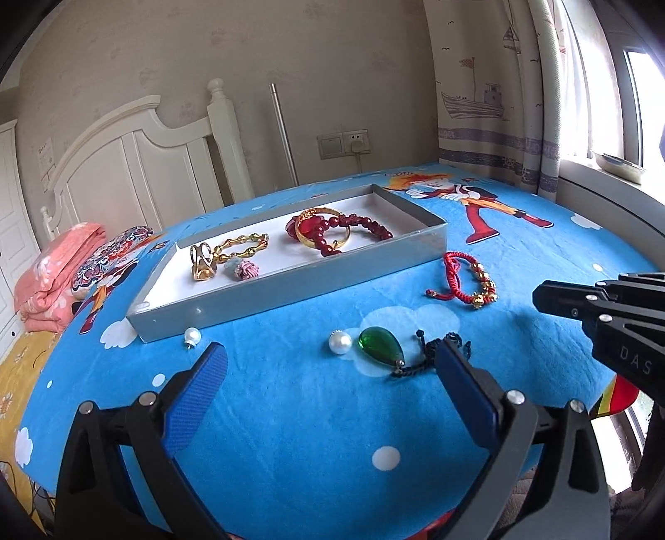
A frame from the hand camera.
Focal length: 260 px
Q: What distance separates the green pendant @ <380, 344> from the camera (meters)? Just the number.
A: 0.141
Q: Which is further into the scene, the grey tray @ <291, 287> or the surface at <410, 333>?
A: grey tray @ <291, 287>
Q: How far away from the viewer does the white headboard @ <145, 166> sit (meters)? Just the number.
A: 0.753
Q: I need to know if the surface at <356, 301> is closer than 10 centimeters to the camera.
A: No
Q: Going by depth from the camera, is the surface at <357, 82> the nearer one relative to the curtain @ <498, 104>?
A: No
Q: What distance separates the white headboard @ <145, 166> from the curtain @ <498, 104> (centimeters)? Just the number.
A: 118.9
